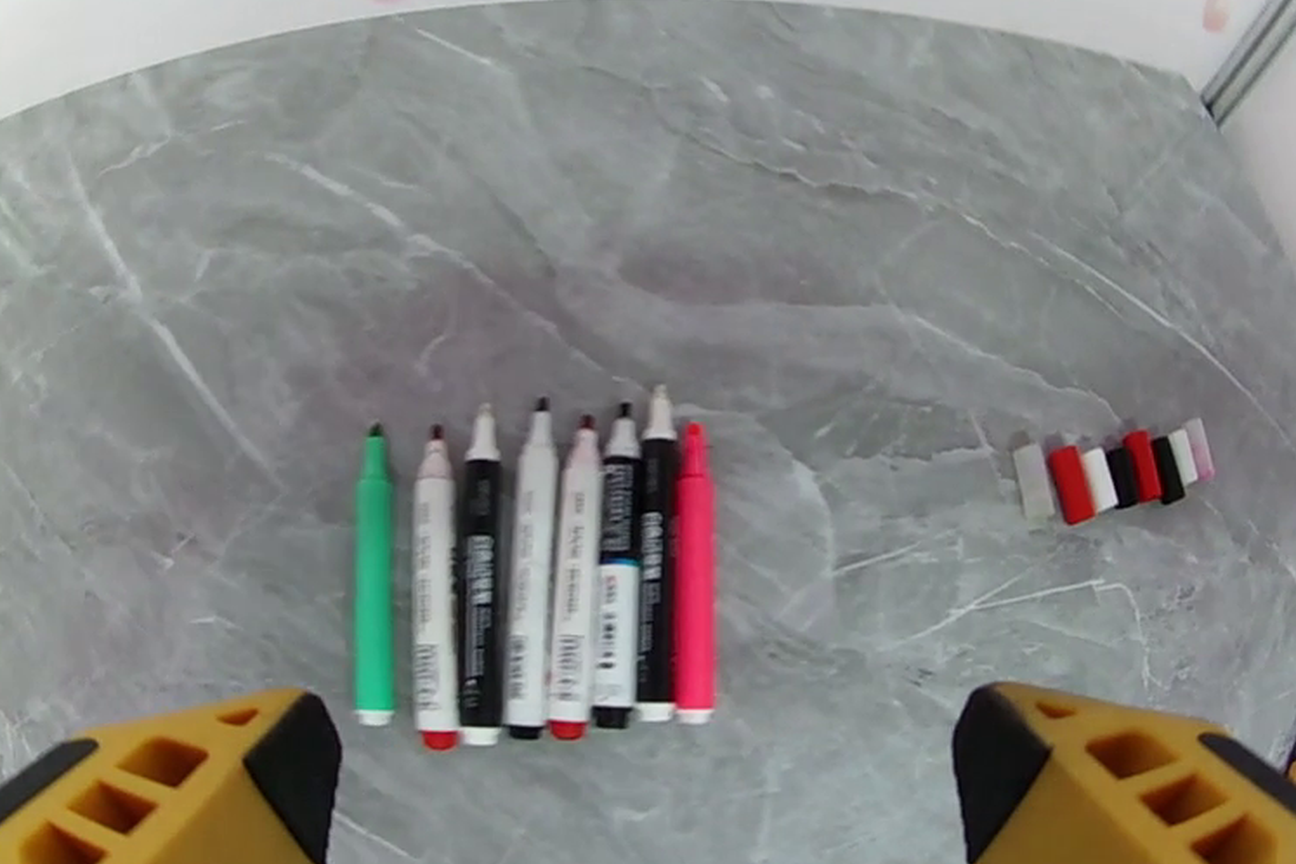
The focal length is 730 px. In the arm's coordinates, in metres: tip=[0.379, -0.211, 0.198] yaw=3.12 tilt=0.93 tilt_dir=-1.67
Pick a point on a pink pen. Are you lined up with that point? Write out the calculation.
Pink pen: at (694, 613)
Spot straight below the gripper: (602, 719)
Offset right in the picture: about 0.034 m
Offset up in the picture: about 0.042 m
Picture right, in the arm's axes = (cos(yaw), sin(yaw)) = (cos(3.12), sin(3.12)) = (-1.000, 0.022)
Picture up, in the arm's axes = (-sin(yaw), cos(yaw)) = (-0.022, -1.000)
Move = offset right * picture right + offset up * picture up = 0.034 * (-1.000, 0.022) + 0.042 * (-0.022, -1.000) = (-0.035, -0.041) m
Target = tip + move = (0.379, -0.211) + (-0.035, -0.041) = (0.344, -0.252) m
Length of the move = sqrt((-0.035)^2 + (-0.041)^2) = 0.054 m
Lined up (within 0.02 m)? 0.054 >= 0.02, so no
